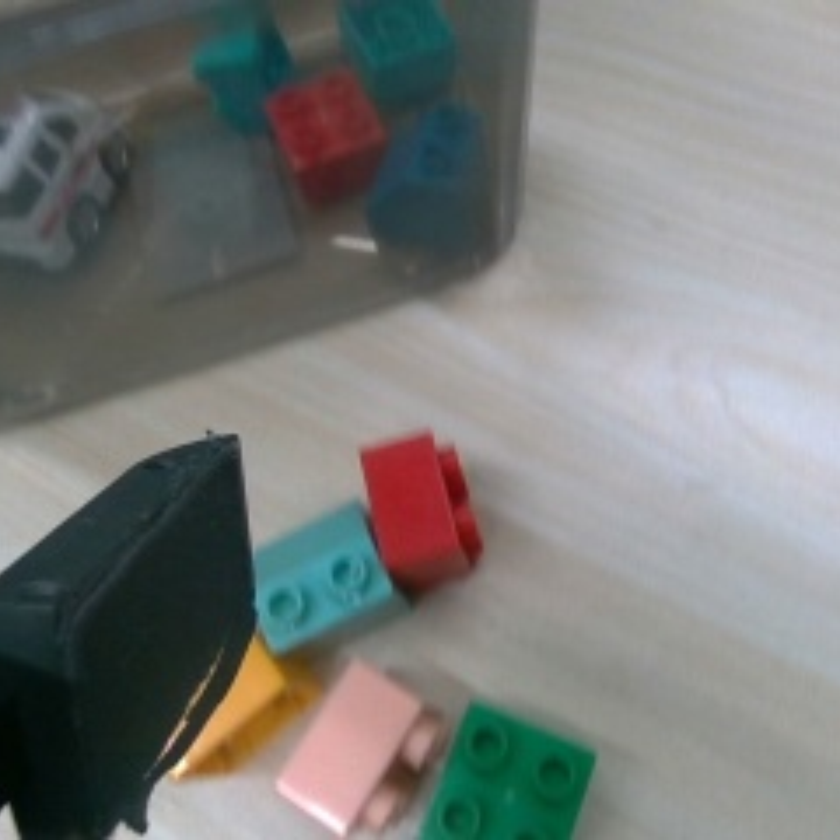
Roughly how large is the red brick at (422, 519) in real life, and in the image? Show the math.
Real size ~ 3.9 cm
Edge pixels: (401, 442), (441, 584)
Apparent size = sqrt((441 - 401)**2 + (584 - 442)**2) = 148 px
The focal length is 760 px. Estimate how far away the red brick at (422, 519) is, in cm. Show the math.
Distance from the camera = focal length * real size / apparent size = 760 * 3.9 / 148 = 20.0 cm
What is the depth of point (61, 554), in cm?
6.6
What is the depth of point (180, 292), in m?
0.247
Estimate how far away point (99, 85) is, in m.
0.123
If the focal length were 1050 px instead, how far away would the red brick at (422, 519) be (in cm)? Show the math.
Distance from the camera = focal length * real size / apparent size = 1050 * 3.9 / 148 = 27.7 cm
